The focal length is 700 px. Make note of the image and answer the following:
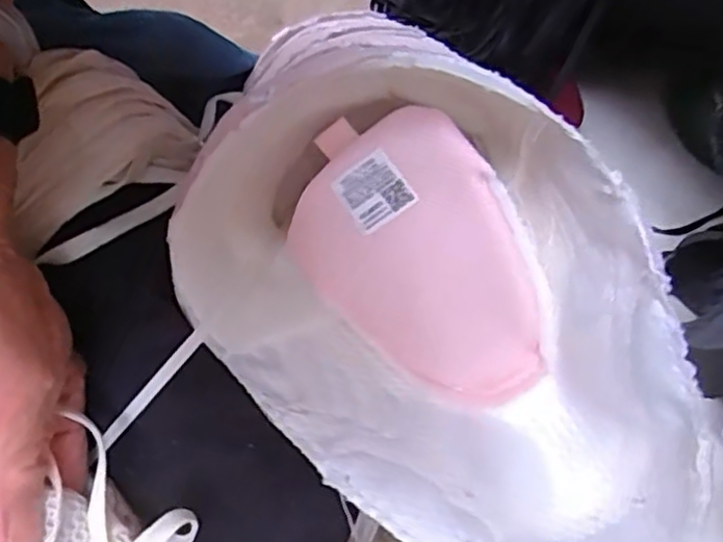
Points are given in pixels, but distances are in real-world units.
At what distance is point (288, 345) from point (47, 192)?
0.115m

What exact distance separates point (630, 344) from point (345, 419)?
0.342 feet

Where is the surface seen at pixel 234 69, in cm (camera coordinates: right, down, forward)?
(-7.7, -12.2, 41.9)

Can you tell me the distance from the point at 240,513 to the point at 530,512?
0.110 meters

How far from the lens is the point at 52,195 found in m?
0.276

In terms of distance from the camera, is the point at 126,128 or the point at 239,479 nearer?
the point at 239,479

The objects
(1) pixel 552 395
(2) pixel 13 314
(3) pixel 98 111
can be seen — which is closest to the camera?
(2) pixel 13 314

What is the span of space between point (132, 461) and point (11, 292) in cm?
8.5

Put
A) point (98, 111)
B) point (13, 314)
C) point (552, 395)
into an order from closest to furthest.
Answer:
point (13, 314) → point (552, 395) → point (98, 111)

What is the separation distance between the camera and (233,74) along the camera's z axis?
0.419 metres

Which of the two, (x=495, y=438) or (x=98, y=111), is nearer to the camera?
(x=495, y=438)

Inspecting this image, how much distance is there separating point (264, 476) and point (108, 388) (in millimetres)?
70

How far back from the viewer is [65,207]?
0.277 metres

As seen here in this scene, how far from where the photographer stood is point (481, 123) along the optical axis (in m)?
0.265

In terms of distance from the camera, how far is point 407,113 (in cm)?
26.9

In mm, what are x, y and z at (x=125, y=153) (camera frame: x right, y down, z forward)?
(-102, -51, 298)

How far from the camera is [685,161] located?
2.316 ft

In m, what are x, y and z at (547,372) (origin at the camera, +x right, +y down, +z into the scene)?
(0.066, 0.037, 0.257)

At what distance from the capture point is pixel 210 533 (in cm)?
27.6

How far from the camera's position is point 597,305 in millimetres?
236

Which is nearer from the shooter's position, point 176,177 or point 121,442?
point 121,442

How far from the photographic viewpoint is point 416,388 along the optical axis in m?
0.270

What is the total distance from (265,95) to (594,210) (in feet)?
0.378
